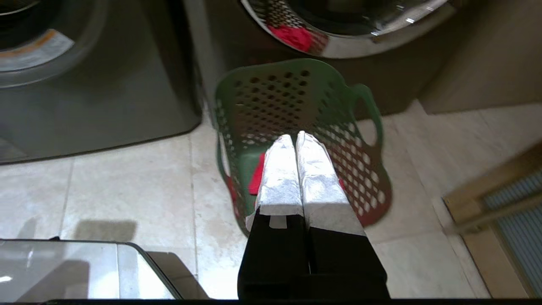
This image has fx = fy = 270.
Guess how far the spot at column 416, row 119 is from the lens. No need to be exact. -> 36 in
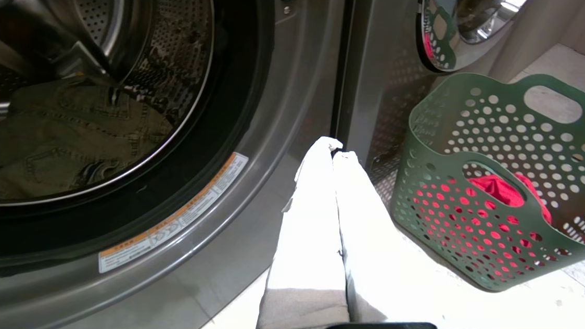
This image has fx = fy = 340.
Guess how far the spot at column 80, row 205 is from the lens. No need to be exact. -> 17 in
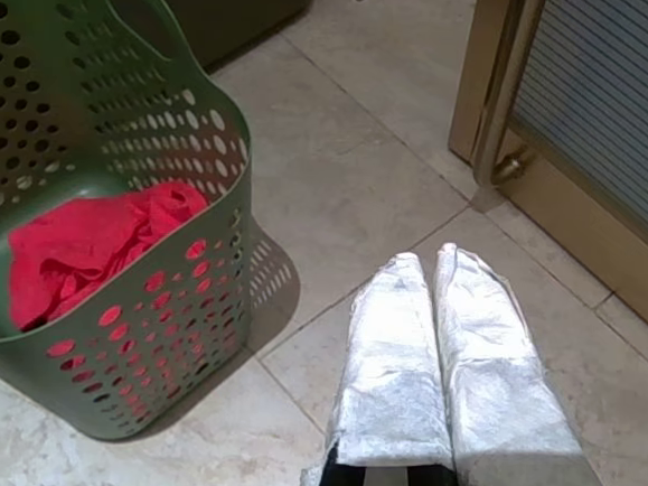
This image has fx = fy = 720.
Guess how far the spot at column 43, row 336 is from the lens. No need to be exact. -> 18 in
